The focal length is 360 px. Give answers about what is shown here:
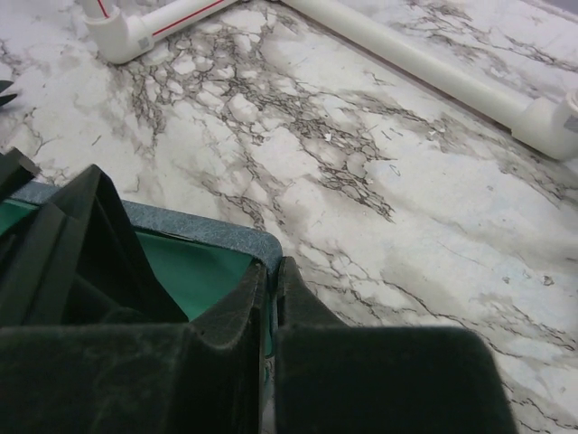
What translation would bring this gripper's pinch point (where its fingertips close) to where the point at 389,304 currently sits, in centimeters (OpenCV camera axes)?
(6.6, 3.3, 6.9)

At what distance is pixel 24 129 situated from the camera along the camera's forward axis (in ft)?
1.04

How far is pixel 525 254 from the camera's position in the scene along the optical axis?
0.23 m

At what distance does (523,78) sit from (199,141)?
0.30 meters

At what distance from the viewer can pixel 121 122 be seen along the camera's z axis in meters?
0.32

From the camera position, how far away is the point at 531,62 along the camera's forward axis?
336 millimetres

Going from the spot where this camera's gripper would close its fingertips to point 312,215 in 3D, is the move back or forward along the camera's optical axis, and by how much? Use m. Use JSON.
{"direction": "forward", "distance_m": 0.106}

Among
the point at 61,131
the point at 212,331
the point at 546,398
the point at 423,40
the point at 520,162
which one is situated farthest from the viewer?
the point at 423,40

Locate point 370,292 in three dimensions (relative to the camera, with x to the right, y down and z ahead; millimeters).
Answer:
(50, 46, 223)

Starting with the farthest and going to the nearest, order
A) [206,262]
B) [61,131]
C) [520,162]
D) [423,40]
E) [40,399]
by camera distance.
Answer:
[423,40], [61,131], [520,162], [206,262], [40,399]

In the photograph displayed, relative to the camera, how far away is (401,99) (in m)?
0.32

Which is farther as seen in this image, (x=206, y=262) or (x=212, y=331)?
(x=206, y=262)

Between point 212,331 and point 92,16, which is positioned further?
point 92,16

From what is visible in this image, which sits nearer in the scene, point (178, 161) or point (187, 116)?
point (178, 161)

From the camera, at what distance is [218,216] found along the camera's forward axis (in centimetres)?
25.8

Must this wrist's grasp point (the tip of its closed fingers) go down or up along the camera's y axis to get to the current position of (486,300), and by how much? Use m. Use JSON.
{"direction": "down", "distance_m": 0.031}

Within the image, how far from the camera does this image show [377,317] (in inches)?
8.44

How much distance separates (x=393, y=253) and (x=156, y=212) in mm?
155

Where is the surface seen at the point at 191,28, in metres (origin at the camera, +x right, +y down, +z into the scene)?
(-0.112, -0.212, 0.390)

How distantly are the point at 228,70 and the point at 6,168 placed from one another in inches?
10.88

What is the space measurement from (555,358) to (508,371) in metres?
0.03

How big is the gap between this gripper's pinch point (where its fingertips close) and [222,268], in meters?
0.02

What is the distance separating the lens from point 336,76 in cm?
33.5

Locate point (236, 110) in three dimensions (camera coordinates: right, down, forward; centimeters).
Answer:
(-5.0, -9.7, 31.7)

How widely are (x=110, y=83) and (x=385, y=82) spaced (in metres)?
0.27

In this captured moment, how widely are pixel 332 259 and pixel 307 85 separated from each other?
7.08 inches

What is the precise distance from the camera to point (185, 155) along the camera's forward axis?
291mm
